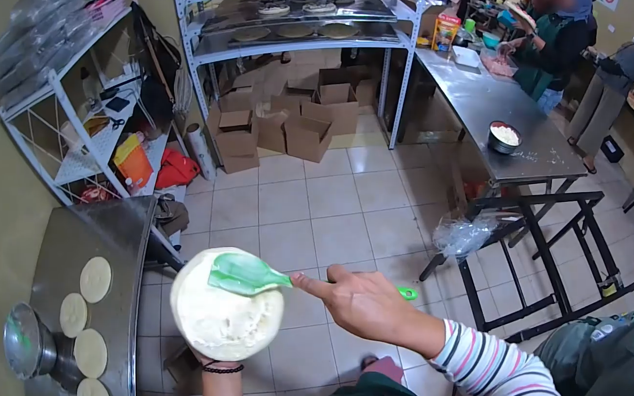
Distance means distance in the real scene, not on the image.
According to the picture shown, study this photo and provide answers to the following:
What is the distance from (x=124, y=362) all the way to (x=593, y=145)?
3230 mm

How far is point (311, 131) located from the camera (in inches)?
71.02

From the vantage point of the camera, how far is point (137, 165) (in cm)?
118.1

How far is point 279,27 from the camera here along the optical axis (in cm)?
138.3

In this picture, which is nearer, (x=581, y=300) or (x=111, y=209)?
(x=111, y=209)

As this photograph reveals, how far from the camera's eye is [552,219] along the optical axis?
1.45 meters

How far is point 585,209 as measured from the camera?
0.87 m

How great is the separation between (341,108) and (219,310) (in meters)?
1.69

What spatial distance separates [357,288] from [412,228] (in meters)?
1.35

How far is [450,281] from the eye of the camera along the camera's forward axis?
54.90 inches

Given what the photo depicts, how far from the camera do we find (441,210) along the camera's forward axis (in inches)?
65.59

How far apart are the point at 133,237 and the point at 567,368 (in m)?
1.26

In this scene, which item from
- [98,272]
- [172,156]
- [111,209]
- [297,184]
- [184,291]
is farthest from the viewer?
[297,184]

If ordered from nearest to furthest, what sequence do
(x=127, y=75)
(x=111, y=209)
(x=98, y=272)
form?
(x=98, y=272), (x=111, y=209), (x=127, y=75)

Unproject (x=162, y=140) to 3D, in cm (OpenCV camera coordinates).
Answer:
(-81.8, -30.1, 139.8)

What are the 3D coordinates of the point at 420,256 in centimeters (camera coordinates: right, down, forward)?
(54.5, 31.1, 149.5)

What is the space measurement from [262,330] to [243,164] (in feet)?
5.12

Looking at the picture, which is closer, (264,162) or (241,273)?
(241,273)

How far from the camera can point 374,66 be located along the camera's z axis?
243.0cm

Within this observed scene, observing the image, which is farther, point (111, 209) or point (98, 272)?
point (111, 209)

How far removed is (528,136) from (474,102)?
0.29 meters

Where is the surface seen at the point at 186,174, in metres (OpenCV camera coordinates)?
(-0.760, -0.141, 1.614)

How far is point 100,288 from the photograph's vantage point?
2.315ft
